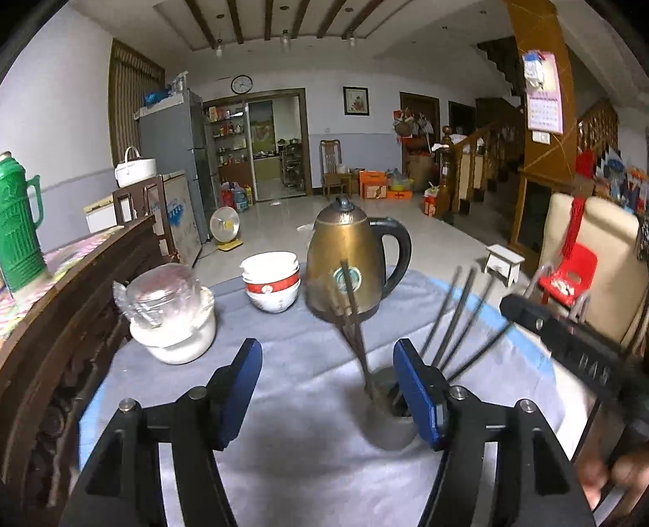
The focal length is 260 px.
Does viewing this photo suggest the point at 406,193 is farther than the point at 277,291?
Yes

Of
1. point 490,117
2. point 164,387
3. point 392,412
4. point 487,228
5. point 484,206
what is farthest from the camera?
point 490,117

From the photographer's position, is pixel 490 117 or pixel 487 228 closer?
pixel 487 228

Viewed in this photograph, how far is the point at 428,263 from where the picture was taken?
6.600 ft

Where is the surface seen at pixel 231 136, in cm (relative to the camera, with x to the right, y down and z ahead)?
(-164.6, -228.1, 392.5)

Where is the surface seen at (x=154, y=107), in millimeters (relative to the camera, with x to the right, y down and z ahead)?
(-1840, -1735, 1929)

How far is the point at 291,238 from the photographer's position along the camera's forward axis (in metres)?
2.706

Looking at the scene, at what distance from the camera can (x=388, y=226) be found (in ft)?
1.560

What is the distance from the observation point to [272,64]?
3378 millimetres

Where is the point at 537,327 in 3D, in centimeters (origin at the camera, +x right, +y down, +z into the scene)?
(14.1, 3.9, 12.0)

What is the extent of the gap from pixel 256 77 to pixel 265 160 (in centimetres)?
168.4

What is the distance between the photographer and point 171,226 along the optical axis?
172.9 centimetres

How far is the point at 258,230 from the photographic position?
9.903ft

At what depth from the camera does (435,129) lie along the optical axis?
4.479m

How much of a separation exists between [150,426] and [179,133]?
295.4 centimetres

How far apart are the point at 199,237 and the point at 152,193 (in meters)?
1.295

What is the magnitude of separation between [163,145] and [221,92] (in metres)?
2.121

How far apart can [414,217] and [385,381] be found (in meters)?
3.199

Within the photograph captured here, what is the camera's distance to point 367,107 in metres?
4.092

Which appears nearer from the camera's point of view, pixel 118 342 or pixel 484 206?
pixel 118 342

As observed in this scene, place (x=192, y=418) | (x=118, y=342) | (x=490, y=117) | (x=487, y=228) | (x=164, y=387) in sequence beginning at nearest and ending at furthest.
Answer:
(x=192, y=418) < (x=164, y=387) < (x=118, y=342) < (x=487, y=228) < (x=490, y=117)

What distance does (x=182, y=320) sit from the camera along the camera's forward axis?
0.368 m

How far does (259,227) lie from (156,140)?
1710 millimetres
